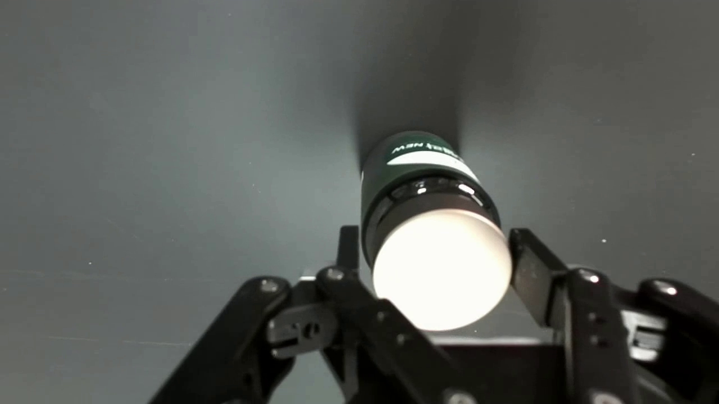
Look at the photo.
Q: distance from the surface at 689,209 to the surface at 696,285 (mm)?
A: roughly 66 mm
Q: Could you check which is nearer to the camera, the bottle near 415,163 or the surface at 95,115?
A: the bottle near 415,163
Q: What's the range from the camera to the surface at 689,209 (mm)?
A: roughly 280 mm
Q: What is the distance between the camera and the surface at 494,167 (mm)?
A: roughly 268 mm
Q: Q: distance between the surface at 494,167 and the bottle near 415,163 (mm)?
A: roughly 98 mm
Q: Measure the surface at 613,54 to the surface at 166,114, straight line. Give it in mm.
A: roughly 269 mm
